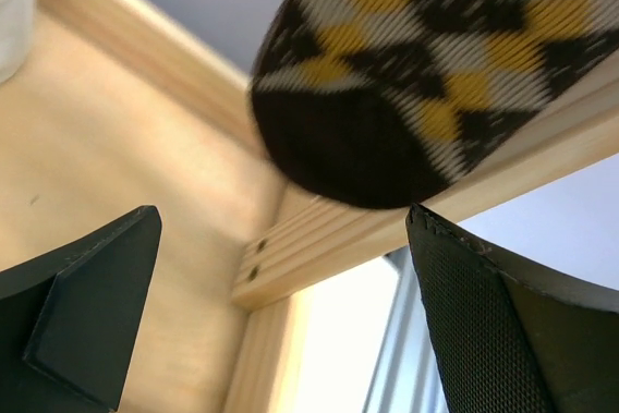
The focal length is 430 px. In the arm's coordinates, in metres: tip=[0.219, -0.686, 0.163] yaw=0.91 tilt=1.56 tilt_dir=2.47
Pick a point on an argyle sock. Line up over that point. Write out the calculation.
Argyle sock: at (436, 19)
Spot straight below the gripper: (137, 319)
Gap right in the picture ≈ -0.007 m (measured in the arm's xy plane; from this camera angle, the point appears right of the landing spot)
Gap up in the picture ≈ 0.015 m
Picture right, in the arm's axes = (cos(yaw), sin(yaw)) = (cos(0.91), sin(0.91)) = (0.614, 0.790)
Picture up, in the arm's axes = (-sin(yaw), cos(yaw)) = (-0.790, 0.614)
Move = gap right × picture right + gap up × picture up = -0.007 × (0.614, 0.790) + 0.015 × (-0.790, 0.614) = (-0.016, 0.004) m
Target = tip + move = (0.219, -0.686) + (-0.016, 0.004) = (0.203, -0.682) m
Length of the move = √((-0.016)² + 0.004²) = 0.016 m
Lined up before the move (within 0.02 m)? 0.016 < 0.02, so yes
